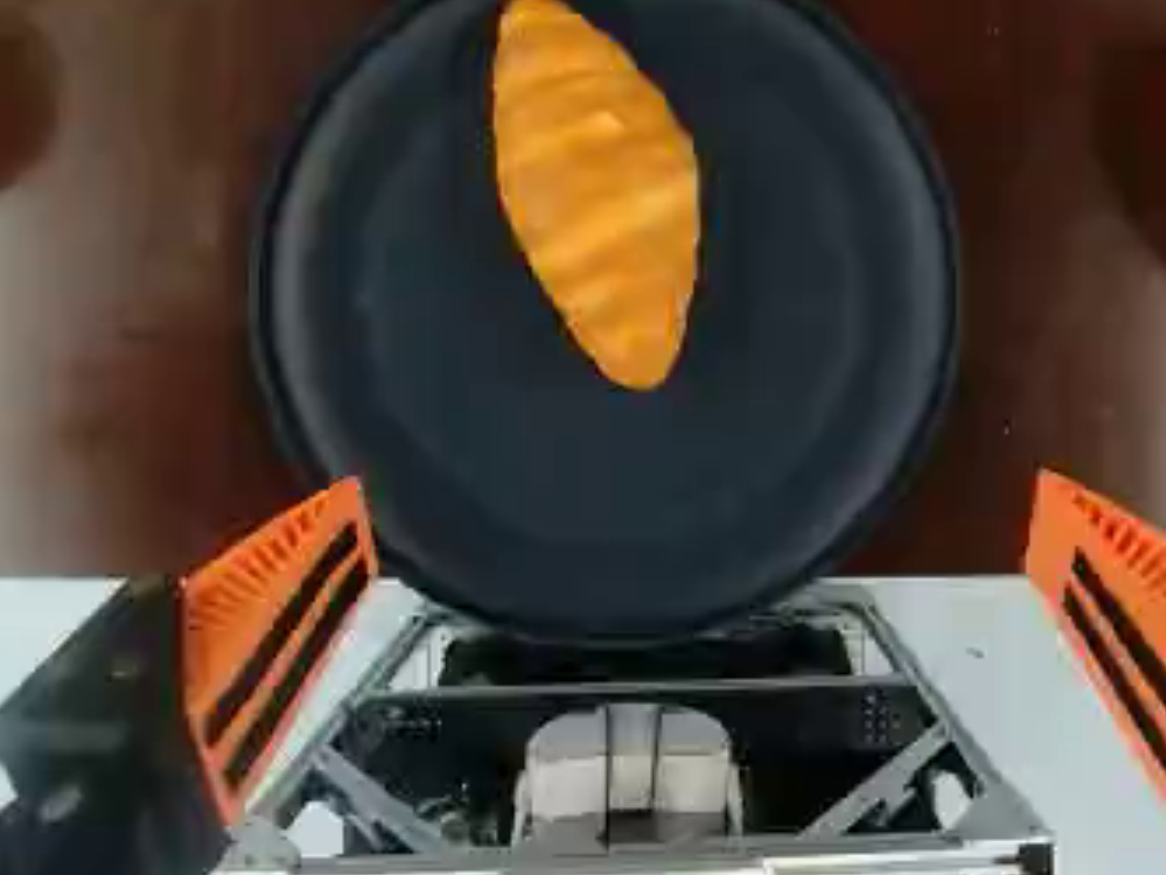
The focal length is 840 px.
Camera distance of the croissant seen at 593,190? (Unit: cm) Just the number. 27.5
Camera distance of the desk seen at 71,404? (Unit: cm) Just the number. 31.4
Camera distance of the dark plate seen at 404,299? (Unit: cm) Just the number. 31.4
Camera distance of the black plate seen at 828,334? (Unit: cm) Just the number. 32.2
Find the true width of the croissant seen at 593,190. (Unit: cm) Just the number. 6.8
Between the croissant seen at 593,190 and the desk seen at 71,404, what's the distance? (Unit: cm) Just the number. 21.8
